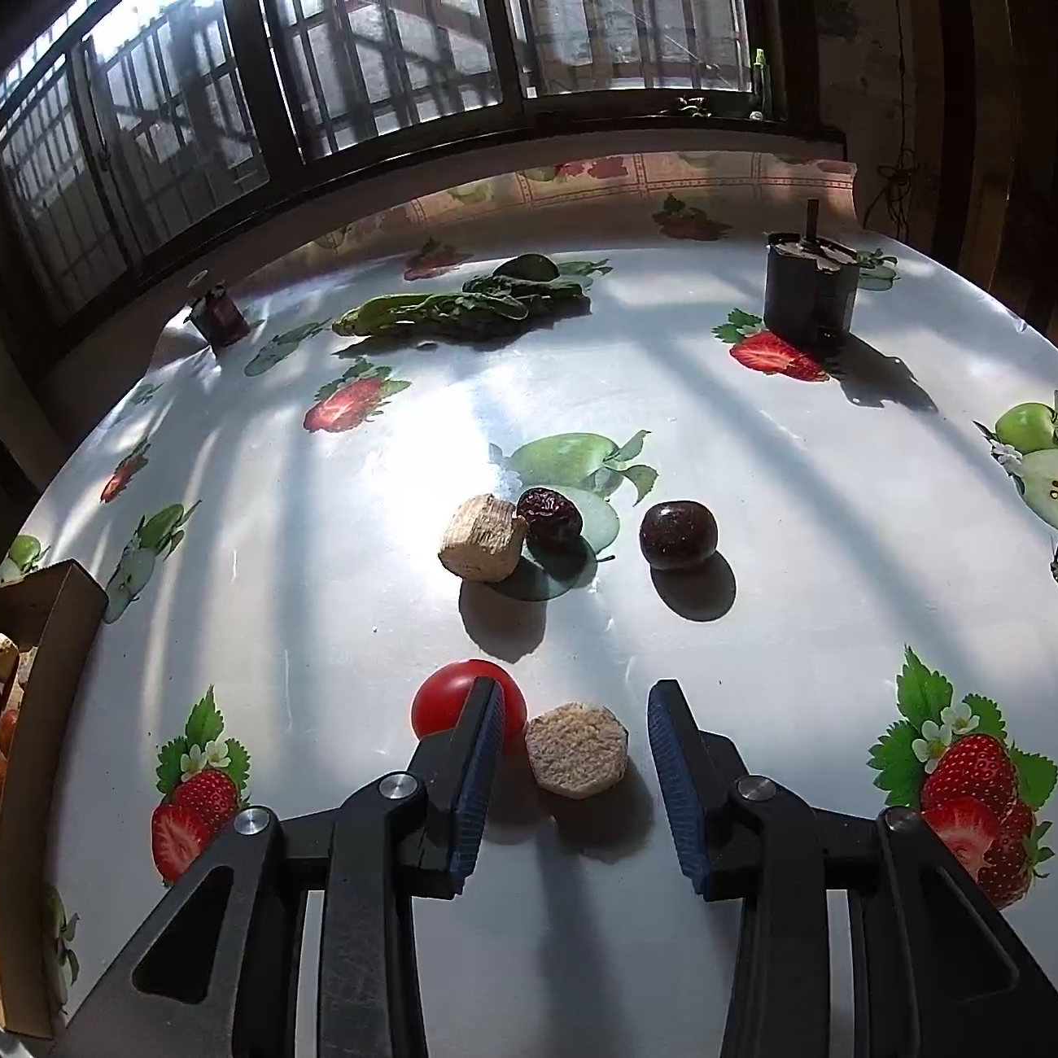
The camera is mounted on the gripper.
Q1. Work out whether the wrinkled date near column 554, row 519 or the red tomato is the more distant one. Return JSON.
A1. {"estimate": "wrinkled date"}

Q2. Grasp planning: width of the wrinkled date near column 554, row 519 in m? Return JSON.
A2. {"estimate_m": 0.020}

